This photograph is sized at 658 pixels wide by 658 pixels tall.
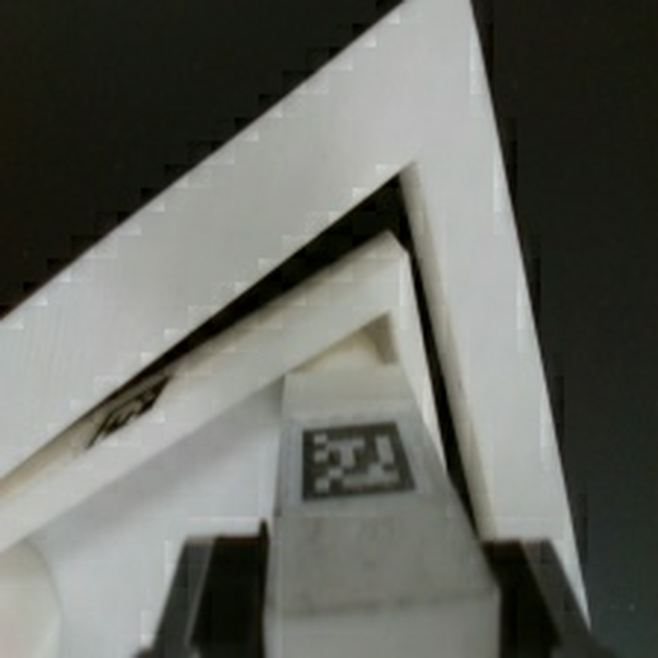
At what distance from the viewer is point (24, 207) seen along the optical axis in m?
0.134

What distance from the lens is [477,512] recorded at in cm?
13.8

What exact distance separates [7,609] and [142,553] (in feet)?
0.127

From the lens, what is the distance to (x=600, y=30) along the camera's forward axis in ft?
0.443

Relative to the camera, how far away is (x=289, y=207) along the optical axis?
0.112 m

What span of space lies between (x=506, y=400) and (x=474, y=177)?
37 millimetres

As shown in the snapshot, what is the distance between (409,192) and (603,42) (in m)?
0.065

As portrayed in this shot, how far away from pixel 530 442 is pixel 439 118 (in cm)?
5.8

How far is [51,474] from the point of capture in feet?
0.392

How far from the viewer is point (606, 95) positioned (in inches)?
5.41

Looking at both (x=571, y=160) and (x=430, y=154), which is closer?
(x=430, y=154)

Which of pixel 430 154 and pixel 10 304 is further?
pixel 10 304

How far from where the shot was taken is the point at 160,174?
5.28 inches

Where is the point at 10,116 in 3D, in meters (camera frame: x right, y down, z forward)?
(-0.091, -0.033, 0.131)

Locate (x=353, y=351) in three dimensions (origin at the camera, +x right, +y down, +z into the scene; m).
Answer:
(0.006, 0.004, 0.130)

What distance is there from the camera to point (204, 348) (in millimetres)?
133

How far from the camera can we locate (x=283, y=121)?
0.365 ft

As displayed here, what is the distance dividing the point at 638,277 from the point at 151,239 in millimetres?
143

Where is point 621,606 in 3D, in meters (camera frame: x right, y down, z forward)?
(0.099, 0.055, 0.161)

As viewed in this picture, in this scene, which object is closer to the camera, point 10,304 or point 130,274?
point 130,274

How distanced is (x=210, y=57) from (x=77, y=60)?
0.036m
